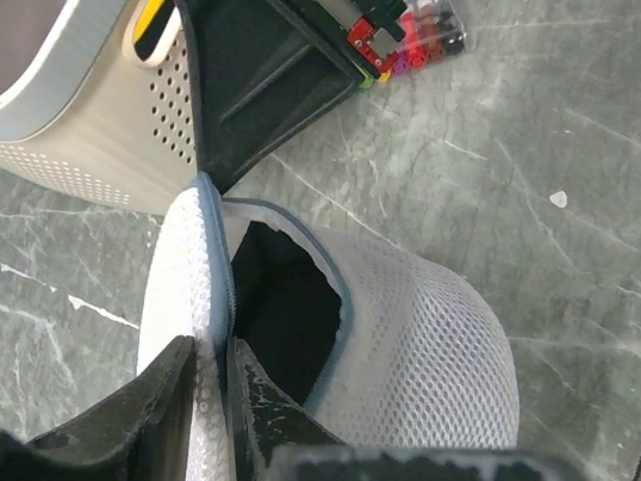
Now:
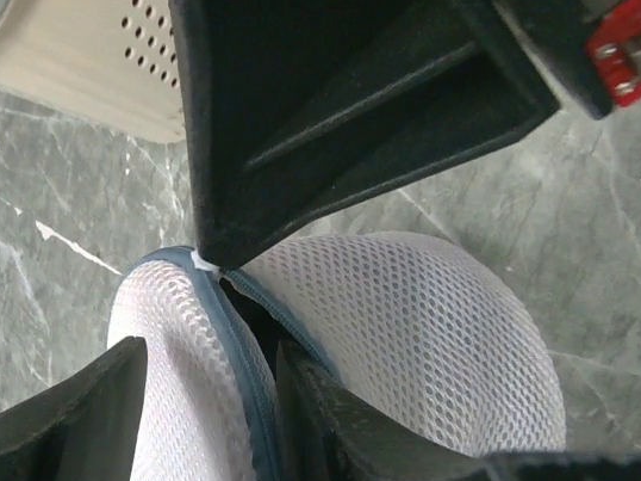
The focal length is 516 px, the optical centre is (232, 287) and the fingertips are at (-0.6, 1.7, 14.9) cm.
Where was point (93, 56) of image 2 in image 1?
[132, 133]
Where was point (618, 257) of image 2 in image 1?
[545, 255]
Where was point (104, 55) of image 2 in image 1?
[140, 131]
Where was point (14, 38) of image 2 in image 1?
[80, 114]
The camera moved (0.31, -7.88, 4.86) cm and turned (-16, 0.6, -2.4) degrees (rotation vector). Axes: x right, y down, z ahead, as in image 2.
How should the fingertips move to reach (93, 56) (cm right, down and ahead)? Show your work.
Same point in image 1: (132, 133)
Lens distortion: small
Corrected for the turn = (132, 133) rotated by (16, -0.6, 2.4) degrees = (123, -49)
Parallax in y = -49 - 56 = -105 px
Pixels from centre = -49 - 287 = -336 px
Depth = (focal length * move down - pixels from centre * move ahead) / parallax = (516 * (-7.88) - (-336) * 4.86) / (-105) = (-4066.08 - (-1632.96)) / (-105) = -2433.12 / (-105) = 23.2 cm
Right of the camera = (x - centre x) * depth / focal length = (93 - 232) * 23.2 / 516 = -6.2 cm
Down from the camera = (y - centre y) * depth / focal length = (56 - 287) * 23.2 / 516 = -10.4 cm
Offset = (right, down, depth) - fingertips = (-6.2, -10.4, 23.2) - (-0.6, 1.7, 14.9) = (-5.6, -12.1, 8.3) cm
Is that point where the fingertips would close? no
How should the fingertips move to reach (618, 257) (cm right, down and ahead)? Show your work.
Same point in image 1: (545, 255)
Lens distortion: small
Corrected for the turn = (545, 255) rotated by (16, -0.6, 2.4) degrees = (559, 119)
Parallax in y = 119 - 257 = -138 px
Pixels from centre = 119 - 287 = -168 px
Depth = (focal length * move down - pixels from centre * move ahead) / parallax = (516 * (-7.88) - (-168) * 4.86) / (-138) = (-4066.08 - (-816.48)) / (-138) = -3249.6 / (-138) = 23.5 cm
Right of the camera ~ 17.8 cm
Down from the camera ~ -1.4 cm
Offset = (right, down, depth) - fingertips = (17.8, -1.4, 23.5) - (-0.6, 1.7, 14.9) = (18.4, -3.1, 8.6) cm
Is that point where the fingertips would close? no
